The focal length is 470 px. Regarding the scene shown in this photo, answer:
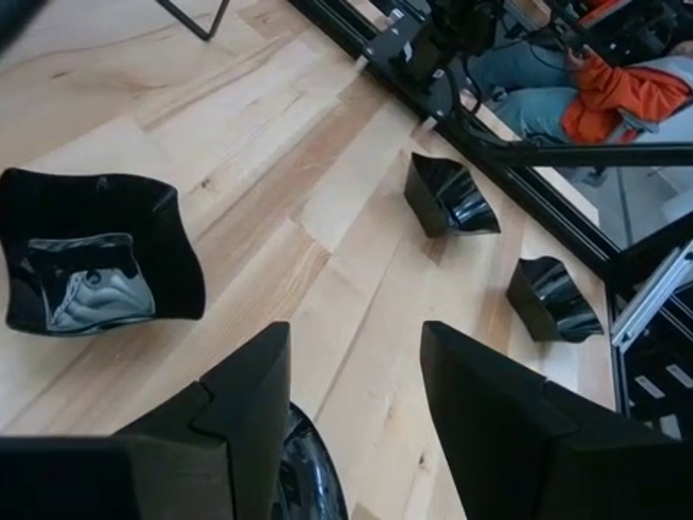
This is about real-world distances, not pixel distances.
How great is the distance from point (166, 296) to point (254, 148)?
0.17 meters

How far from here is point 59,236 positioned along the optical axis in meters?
0.24

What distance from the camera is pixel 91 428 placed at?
0.20m

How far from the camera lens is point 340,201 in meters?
0.40

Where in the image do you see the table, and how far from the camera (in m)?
[270,176], 0.365 m

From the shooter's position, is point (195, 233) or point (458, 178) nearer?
point (195, 233)

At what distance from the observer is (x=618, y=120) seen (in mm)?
1867

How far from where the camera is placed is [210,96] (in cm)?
37.5

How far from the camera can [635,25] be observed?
1.60 meters

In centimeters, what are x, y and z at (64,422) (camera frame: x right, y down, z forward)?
(-12.5, 7.2, 19.7)

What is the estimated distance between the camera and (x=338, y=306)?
33.2 cm

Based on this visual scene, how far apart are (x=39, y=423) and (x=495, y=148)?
0.54 m

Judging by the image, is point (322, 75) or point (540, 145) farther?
point (540, 145)

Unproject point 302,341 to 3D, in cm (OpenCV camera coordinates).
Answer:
(-2.9, 5.2, 29.7)

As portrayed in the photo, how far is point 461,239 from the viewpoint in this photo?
47.8cm

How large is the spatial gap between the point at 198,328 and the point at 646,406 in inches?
27.47

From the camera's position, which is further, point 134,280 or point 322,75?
point 322,75

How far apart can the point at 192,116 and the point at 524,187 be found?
417mm
